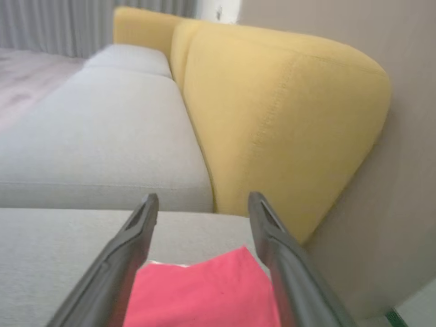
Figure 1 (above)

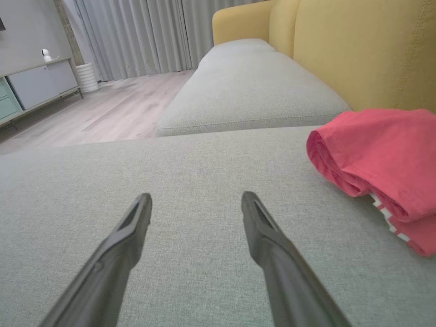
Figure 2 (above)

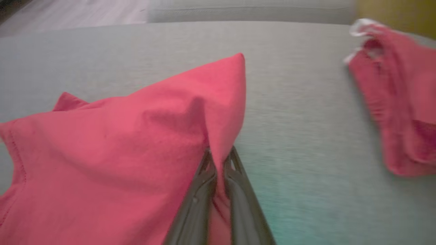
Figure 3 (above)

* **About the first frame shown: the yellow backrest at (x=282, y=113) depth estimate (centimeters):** 44
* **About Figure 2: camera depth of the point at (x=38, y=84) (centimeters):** 213
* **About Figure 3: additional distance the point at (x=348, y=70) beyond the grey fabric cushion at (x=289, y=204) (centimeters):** 6
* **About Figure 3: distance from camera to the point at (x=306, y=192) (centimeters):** 13
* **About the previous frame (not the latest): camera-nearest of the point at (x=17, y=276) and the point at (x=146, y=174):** point at (x=17, y=276)
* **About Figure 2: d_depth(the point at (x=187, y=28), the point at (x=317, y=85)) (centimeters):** 260
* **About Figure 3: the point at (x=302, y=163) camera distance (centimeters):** 14
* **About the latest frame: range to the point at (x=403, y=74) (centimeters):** 13
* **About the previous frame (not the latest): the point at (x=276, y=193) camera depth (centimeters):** 26
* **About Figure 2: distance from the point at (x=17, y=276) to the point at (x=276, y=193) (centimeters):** 29
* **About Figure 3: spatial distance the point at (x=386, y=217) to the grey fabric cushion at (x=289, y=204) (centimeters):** 7
